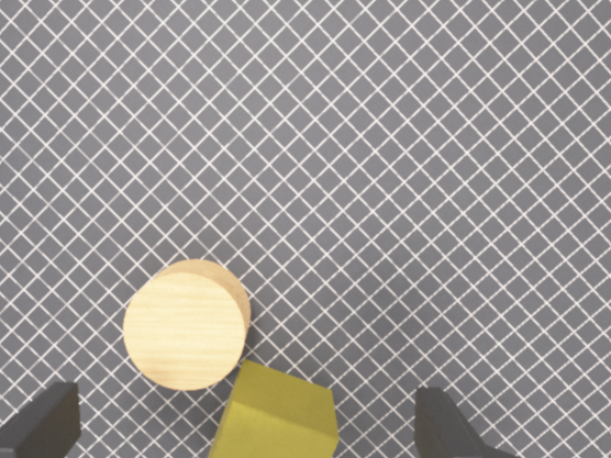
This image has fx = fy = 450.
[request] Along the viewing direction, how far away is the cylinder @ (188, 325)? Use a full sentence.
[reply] From the lens, the cylinder @ (188, 325) is about 196 millimetres away.
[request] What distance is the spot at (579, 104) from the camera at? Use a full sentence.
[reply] The depth of the spot at (579, 104) is 210 millimetres.
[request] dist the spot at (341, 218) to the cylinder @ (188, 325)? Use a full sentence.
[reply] The Euclidean distance from the spot at (341, 218) to the cylinder @ (188, 325) measures 85 millimetres.
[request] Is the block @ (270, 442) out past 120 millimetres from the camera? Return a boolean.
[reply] true
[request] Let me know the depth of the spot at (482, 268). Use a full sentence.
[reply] The spot at (482, 268) lies at roughly 222 millimetres from the camera.
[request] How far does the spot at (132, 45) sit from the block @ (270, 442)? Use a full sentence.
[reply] In the real scene, the block @ (270, 442) and the spot at (132, 45) are separated by 184 millimetres, point to point.
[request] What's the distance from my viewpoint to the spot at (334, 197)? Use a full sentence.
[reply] The range from the camera to the spot at (334, 197) is 214 millimetres.
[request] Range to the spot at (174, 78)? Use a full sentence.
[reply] The distance between the lens and the spot at (174, 78) is 204 millimetres.
